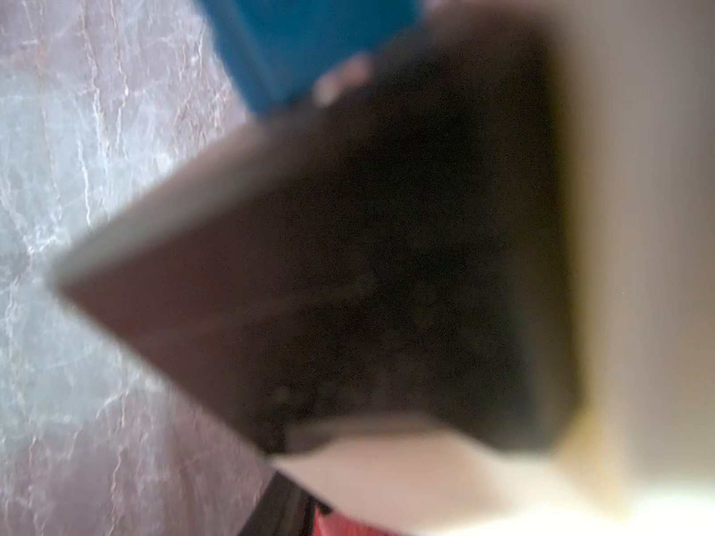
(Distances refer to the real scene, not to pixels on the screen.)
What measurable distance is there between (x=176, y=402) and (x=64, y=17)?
17.9 cm

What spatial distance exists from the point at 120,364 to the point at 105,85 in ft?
0.397

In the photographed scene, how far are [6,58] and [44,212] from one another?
78mm

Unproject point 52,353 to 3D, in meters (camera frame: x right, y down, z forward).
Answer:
(-0.149, 0.039, 0.149)

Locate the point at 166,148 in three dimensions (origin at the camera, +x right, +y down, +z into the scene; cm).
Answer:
(-8.4, -4.9, 13.3)

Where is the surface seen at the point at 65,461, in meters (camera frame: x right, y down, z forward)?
(-0.141, 0.088, 0.147)

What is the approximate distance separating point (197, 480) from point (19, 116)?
0.188 meters

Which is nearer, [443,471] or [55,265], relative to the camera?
[443,471]

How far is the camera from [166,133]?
132 mm

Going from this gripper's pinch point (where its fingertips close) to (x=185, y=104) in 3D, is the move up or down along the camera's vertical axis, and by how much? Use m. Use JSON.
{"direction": "up", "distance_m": 0.116}

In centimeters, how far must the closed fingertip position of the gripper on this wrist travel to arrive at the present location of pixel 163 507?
10.8

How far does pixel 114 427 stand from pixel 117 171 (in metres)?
0.111

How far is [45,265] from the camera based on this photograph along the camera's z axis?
0.488 feet

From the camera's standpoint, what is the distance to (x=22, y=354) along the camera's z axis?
153mm

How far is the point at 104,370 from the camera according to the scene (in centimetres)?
14.2

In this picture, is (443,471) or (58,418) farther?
(58,418)

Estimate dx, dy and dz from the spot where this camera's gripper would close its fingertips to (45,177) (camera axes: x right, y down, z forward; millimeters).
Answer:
(-154, -92, 53)

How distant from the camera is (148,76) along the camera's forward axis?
134mm

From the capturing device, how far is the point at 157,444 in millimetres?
136

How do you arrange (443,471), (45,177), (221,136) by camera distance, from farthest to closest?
1. (45,177)
2. (221,136)
3. (443,471)

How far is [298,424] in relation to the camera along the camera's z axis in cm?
6.9

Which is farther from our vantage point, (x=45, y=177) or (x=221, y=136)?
(x=45, y=177)

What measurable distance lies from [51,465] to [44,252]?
0.098 m

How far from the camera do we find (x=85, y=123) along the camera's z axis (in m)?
0.142

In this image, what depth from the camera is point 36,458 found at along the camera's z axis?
152 millimetres

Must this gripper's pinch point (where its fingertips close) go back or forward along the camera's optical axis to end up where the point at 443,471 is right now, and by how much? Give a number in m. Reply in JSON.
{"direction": "back", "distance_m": 0.042}

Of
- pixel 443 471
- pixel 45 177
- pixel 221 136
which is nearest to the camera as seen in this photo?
pixel 443 471
